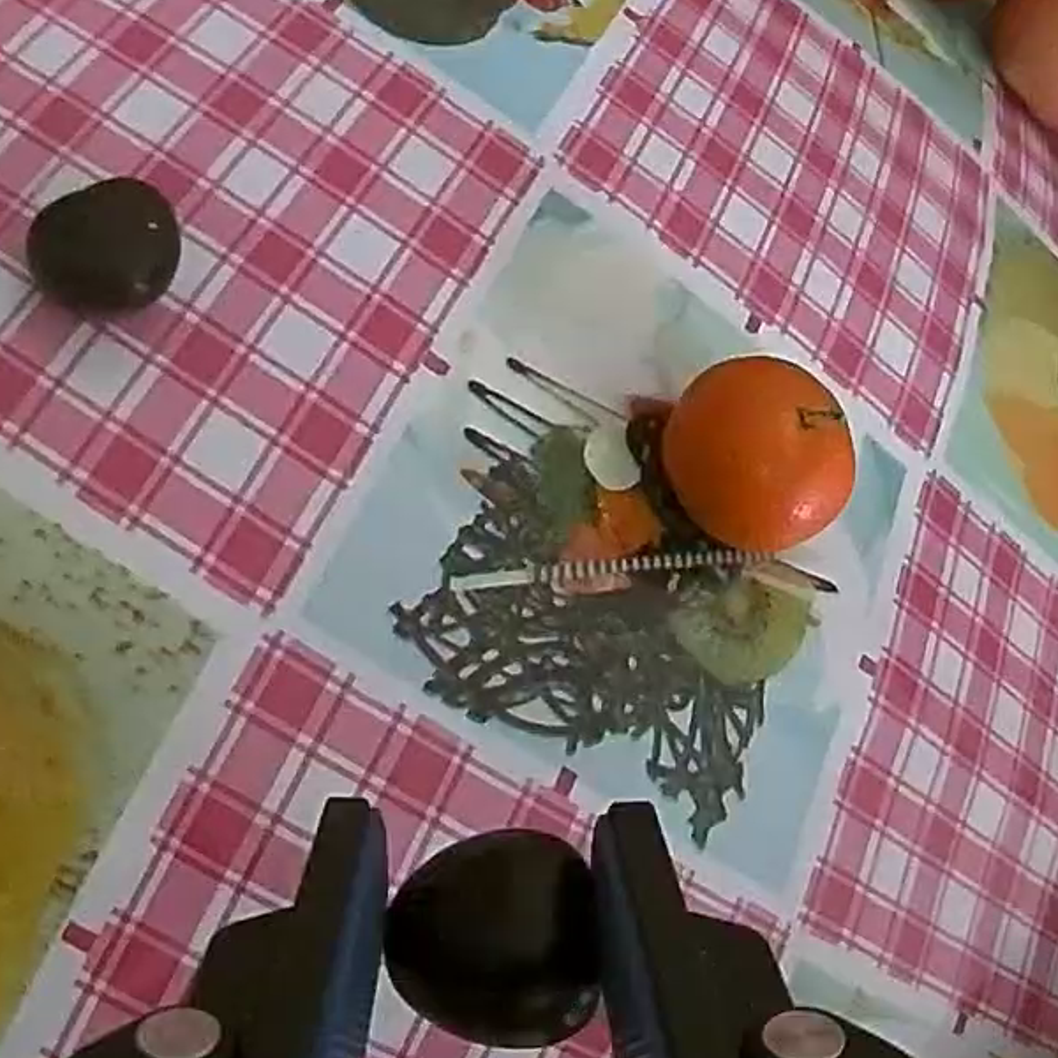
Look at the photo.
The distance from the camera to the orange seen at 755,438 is 8 inches.
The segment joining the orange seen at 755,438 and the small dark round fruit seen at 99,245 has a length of 5 inches.
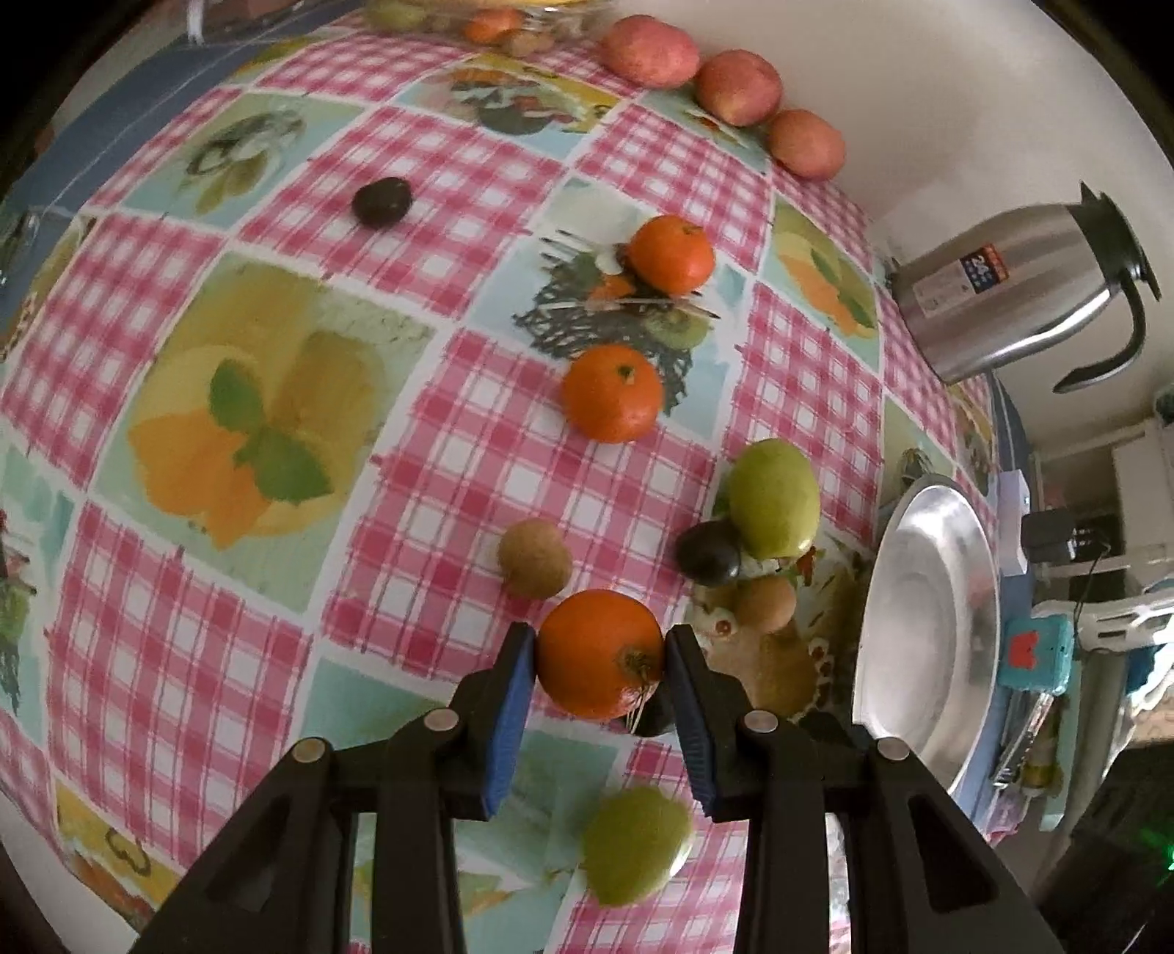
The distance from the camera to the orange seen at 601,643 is 4 inches.
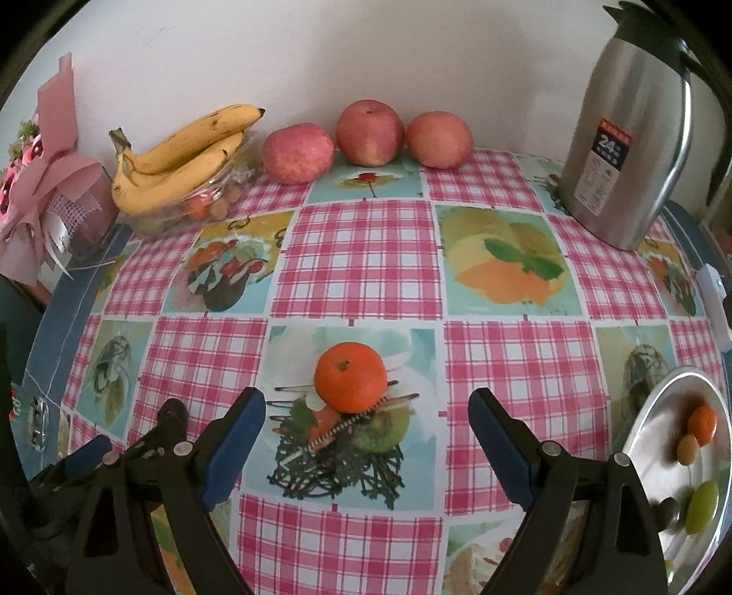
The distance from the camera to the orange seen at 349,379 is 6 inches.
